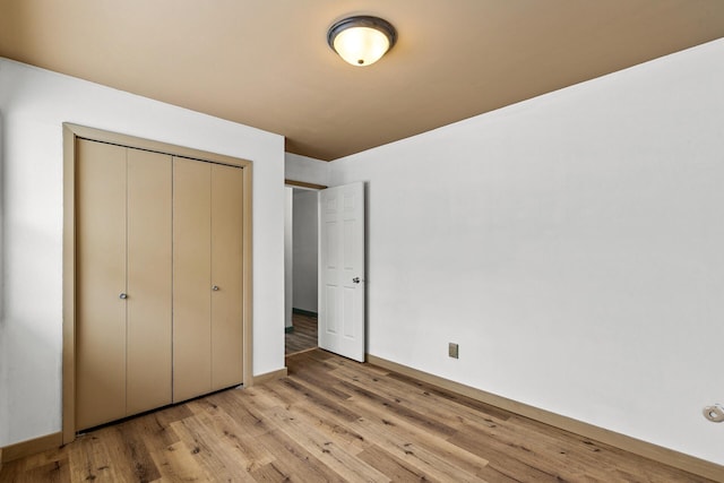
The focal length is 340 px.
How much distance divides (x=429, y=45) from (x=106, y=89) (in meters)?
2.30

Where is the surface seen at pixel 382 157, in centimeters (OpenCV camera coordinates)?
(24, -95, 379)

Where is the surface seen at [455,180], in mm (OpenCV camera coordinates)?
(871, -570, 3133)

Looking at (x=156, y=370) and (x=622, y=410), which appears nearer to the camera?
(x=622, y=410)

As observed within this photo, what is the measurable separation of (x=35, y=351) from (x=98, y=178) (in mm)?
1209

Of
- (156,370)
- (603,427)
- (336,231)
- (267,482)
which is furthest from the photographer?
(336,231)

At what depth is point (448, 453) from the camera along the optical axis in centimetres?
216

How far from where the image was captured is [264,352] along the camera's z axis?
3.29 metres

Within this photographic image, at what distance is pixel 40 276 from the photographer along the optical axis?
2.18 metres

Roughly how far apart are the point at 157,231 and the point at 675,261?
3.61m

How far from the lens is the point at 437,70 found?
7.15 ft

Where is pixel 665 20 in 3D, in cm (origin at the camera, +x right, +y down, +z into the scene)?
(156, -113, 172)

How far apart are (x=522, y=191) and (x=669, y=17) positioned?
126cm

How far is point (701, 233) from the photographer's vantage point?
1954 mm

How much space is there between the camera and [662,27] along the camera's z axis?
5.84 feet

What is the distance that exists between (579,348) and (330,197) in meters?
2.97

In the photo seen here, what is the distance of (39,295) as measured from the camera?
2.17 meters

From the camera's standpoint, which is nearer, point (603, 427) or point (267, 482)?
point (267, 482)

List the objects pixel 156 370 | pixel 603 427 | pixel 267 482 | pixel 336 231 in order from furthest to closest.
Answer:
pixel 336 231 → pixel 156 370 → pixel 603 427 → pixel 267 482

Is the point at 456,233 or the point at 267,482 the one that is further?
the point at 456,233

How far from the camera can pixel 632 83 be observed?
7.18 feet

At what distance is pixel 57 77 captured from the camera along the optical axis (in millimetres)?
2252

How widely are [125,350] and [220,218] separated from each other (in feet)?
4.09
